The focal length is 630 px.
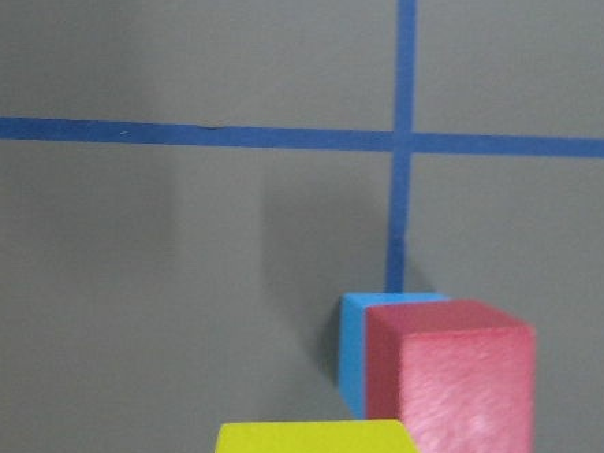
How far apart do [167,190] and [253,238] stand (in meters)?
0.048

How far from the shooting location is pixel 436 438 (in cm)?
24.2

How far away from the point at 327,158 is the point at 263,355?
103 millimetres

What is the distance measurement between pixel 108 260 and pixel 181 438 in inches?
3.73

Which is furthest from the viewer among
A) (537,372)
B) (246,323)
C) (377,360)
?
(537,372)

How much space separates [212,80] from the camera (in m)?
0.302

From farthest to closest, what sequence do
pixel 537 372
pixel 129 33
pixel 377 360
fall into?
pixel 537 372 > pixel 129 33 > pixel 377 360

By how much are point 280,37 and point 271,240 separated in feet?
0.325

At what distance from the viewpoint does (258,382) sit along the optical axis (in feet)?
1.045

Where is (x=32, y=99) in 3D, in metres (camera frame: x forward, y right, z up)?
(0.289, -0.126, 0.059)

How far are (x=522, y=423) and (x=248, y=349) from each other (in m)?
0.131

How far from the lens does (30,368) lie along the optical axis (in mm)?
299

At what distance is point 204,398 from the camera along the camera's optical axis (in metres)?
0.315

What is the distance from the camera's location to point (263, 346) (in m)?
0.317

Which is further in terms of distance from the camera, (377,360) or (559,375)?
(559,375)

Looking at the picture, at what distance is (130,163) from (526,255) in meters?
0.207

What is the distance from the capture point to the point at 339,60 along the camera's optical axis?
0.312 metres

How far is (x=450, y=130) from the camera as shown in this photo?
324 mm

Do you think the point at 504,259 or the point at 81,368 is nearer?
the point at 81,368

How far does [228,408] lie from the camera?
317 mm

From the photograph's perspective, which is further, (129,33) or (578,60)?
(578,60)

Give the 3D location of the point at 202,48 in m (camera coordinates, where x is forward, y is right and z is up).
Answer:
(0.300, -0.048, 0.085)

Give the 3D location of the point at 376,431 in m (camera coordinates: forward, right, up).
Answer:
(0.168, 0.019, -0.053)
